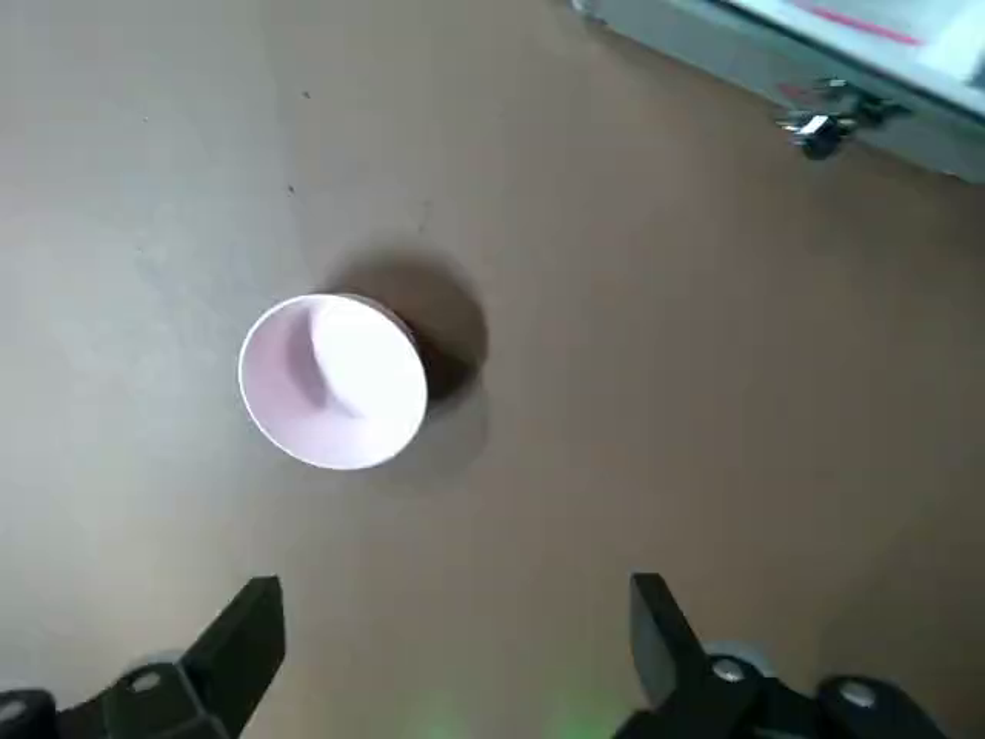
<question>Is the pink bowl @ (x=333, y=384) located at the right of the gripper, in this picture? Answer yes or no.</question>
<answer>no</answer>
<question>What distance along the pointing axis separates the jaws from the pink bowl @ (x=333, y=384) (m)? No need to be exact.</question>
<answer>0.27 meters</answer>
